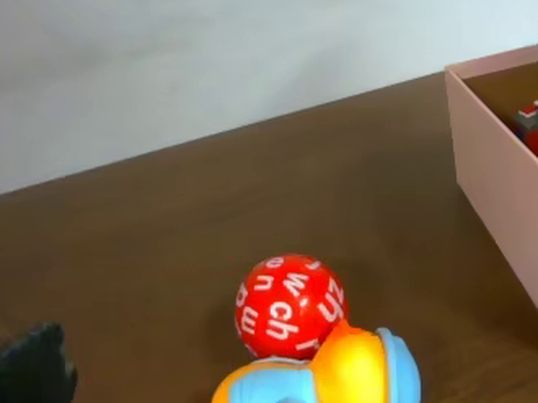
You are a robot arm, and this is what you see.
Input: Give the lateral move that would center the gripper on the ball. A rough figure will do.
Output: 0.02 meters to the left
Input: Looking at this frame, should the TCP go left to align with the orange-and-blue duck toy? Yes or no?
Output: no
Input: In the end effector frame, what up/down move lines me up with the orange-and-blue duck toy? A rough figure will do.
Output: 0.13 meters down
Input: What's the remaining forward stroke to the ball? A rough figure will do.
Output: about 0.15 meters
